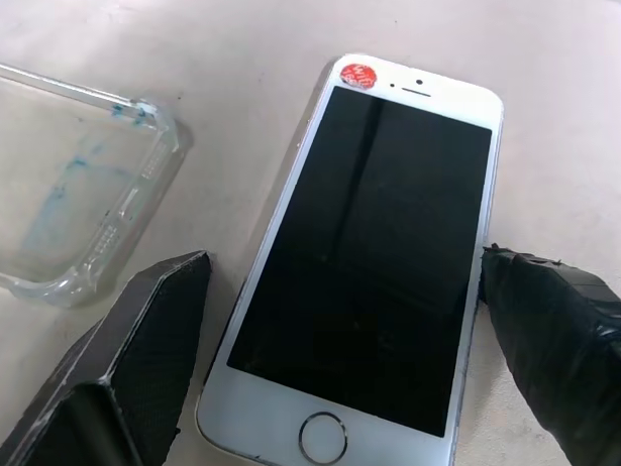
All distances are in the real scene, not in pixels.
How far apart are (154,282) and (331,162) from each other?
5.8 cm

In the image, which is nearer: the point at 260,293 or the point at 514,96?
the point at 260,293

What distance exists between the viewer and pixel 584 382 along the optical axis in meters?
0.063

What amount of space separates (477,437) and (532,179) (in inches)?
2.89

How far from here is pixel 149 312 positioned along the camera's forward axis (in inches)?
2.61

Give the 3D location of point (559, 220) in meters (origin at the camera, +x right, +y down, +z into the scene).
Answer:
(0.071, -0.004, 0.112)

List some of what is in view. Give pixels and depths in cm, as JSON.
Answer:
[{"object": "white smartphone", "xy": [370, 263], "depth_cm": 9.8}]

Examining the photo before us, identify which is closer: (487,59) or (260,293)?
(260,293)

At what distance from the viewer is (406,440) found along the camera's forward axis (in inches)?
3.25

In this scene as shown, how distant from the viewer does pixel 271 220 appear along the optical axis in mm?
102

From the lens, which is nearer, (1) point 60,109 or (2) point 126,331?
(2) point 126,331

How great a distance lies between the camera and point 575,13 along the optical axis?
149 mm

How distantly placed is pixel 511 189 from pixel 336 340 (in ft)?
0.224

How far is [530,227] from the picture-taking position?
0.111m

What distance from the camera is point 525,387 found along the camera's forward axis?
0.077 metres

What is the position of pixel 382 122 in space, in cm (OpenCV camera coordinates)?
(2.1, -3.2, 11.7)

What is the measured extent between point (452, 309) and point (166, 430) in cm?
6.7

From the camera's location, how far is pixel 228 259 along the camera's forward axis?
101mm
